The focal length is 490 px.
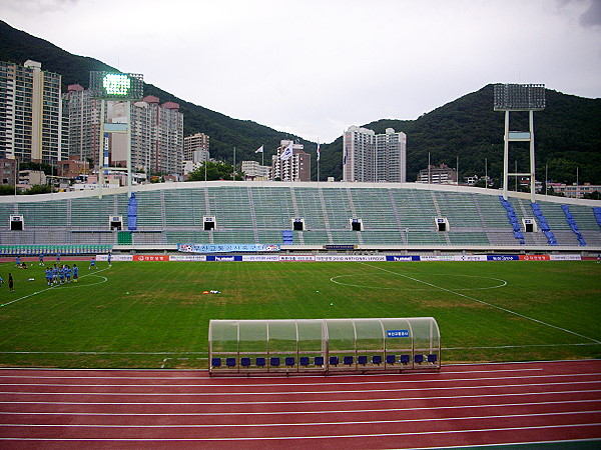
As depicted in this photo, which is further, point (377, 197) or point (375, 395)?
point (377, 197)

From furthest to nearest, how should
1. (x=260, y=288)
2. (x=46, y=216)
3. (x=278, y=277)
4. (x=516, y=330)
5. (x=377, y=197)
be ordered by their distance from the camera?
(x=377, y=197)
(x=46, y=216)
(x=278, y=277)
(x=260, y=288)
(x=516, y=330)

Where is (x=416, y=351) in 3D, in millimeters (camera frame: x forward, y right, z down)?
(15719, 3723, 4078)

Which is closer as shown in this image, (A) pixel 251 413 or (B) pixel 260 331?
(A) pixel 251 413

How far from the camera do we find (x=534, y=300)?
28312mm

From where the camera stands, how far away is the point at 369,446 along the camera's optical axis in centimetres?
1070

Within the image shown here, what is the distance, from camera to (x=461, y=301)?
90.8ft

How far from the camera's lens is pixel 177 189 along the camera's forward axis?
6744 cm

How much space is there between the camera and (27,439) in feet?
35.2

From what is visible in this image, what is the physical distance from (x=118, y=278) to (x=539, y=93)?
58.1m

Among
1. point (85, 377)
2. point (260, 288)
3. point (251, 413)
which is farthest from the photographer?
point (260, 288)

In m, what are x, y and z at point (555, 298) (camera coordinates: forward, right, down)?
(28.97, 15.12, 4.37)

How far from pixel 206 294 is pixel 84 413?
1725 cm

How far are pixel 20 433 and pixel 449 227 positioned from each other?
5924 cm

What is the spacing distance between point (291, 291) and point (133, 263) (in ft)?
77.1

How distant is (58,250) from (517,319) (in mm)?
46369

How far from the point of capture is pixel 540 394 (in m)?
13.7

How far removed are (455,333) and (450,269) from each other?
26026mm

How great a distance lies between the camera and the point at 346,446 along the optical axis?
420 inches

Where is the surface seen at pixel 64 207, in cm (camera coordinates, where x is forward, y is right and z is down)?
(6009, -2902, -216)

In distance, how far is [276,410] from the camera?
12.4 meters

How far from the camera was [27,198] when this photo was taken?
59906 millimetres

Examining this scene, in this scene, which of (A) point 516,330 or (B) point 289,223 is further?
(B) point 289,223
